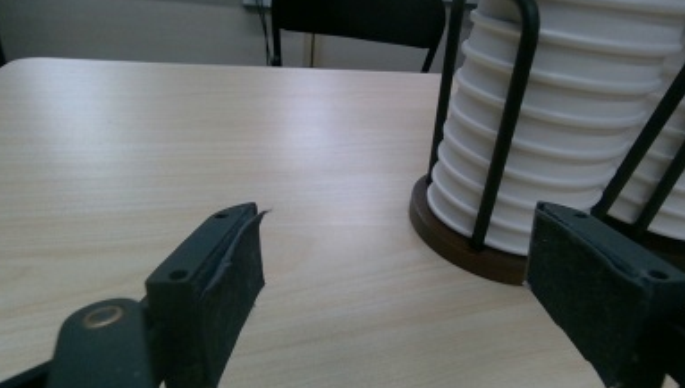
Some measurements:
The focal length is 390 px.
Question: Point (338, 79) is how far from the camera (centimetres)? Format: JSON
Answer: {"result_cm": 47.6}

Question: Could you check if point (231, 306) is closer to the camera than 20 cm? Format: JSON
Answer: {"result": true}

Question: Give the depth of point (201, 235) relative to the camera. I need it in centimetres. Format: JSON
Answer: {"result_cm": 7.7}

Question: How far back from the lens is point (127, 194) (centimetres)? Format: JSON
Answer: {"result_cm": 22.8}

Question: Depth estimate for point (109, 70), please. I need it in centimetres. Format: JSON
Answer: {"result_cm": 41.0}

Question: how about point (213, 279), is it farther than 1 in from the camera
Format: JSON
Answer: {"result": true}

